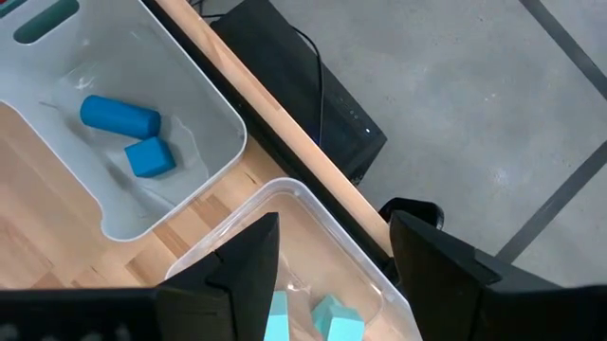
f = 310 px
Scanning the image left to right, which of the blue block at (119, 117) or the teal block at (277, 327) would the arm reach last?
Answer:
the teal block
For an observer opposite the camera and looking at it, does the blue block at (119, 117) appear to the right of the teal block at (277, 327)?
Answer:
yes
